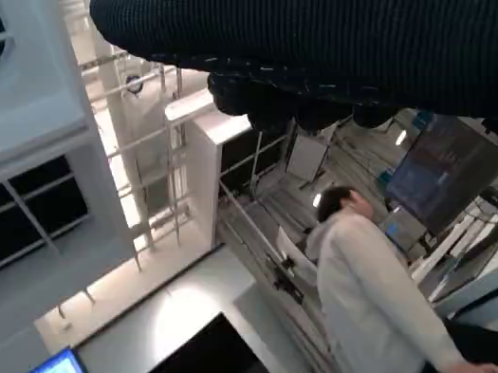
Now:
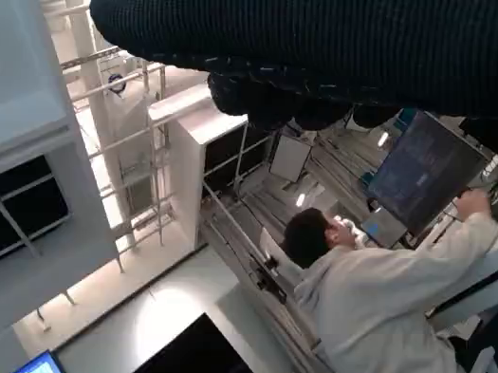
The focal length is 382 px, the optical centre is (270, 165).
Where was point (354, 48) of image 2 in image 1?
on the gripper
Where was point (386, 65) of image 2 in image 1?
on the gripper
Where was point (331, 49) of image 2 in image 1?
on the gripper
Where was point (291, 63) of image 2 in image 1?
on the gripper
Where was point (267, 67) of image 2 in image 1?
on the gripper
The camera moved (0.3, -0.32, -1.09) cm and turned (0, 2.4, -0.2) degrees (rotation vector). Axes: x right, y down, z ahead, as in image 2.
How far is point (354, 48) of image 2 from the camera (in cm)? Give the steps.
Same point in image 1: it moves with the camera, so can't triangulate
Depth by eye ≈ 6.3 cm
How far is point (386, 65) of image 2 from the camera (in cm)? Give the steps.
Same point in image 1: it moves with the camera, so can't triangulate
Depth by eye ≈ 6.2 cm
